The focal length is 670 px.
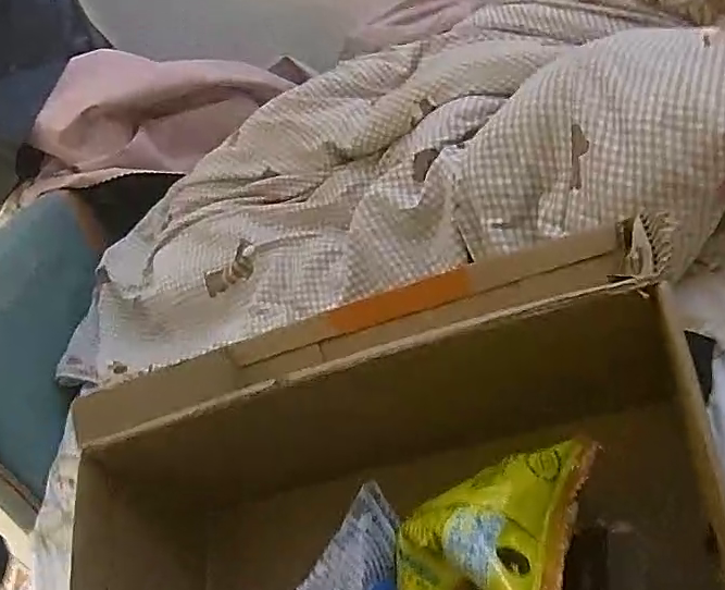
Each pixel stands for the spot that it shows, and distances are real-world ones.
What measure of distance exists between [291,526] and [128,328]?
487 mm

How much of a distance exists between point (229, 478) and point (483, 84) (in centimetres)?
42.8

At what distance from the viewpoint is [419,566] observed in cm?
23.7

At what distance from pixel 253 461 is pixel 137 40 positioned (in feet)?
5.027

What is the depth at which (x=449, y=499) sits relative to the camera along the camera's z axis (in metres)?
0.243

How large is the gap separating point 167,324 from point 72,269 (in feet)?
0.753

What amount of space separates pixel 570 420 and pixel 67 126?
87.6cm

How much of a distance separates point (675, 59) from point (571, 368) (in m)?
0.270

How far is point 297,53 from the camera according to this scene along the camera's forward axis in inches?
62.42

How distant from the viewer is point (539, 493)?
0.240 metres

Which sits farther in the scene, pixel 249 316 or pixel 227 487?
pixel 249 316

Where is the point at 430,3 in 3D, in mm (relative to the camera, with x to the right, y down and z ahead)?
(134, -640, 1363)

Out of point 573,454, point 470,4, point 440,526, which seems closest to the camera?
point 440,526

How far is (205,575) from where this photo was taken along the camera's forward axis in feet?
1.161

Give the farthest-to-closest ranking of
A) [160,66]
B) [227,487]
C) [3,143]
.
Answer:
[160,66]
[3,143]
[227,487]

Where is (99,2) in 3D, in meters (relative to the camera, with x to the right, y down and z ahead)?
(-0.668, -0.765, 1.504)

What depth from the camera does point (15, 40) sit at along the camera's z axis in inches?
37.93

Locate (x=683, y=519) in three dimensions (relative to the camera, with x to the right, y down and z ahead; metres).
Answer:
(0.143, 0.096, 0.261)

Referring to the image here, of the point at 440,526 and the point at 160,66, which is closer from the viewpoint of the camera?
the point at 440,526

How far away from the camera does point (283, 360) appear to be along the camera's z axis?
462 millimetres

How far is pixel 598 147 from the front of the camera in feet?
1.401

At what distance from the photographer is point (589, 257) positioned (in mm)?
397

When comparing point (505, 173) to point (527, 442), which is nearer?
point (527, 442)
